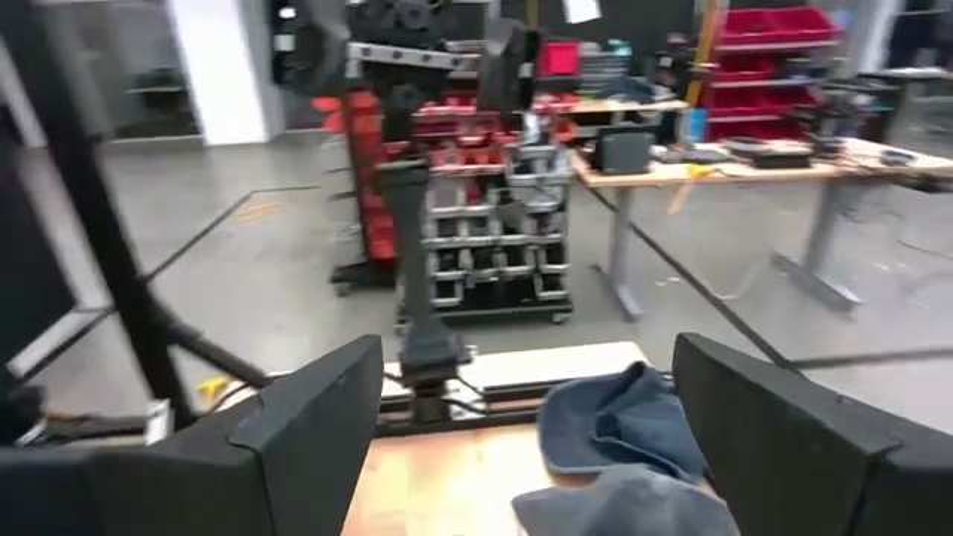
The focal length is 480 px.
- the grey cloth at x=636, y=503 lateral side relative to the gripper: Right
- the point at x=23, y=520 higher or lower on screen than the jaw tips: Lower
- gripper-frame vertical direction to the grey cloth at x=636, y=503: Down
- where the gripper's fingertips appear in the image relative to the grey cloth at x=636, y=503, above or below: Above
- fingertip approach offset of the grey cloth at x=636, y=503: 0.191 m
